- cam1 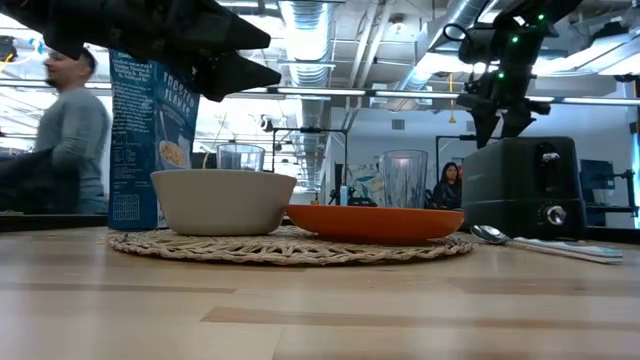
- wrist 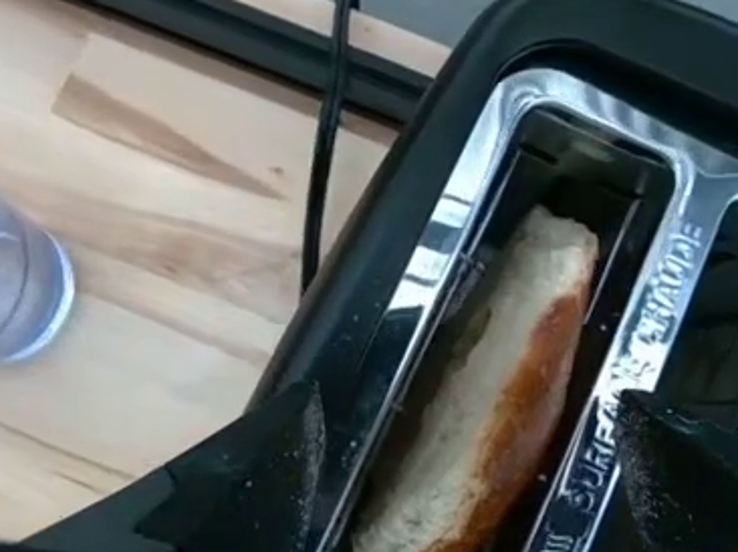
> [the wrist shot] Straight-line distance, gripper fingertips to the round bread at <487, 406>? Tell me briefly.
Approximately 16 millimetres.
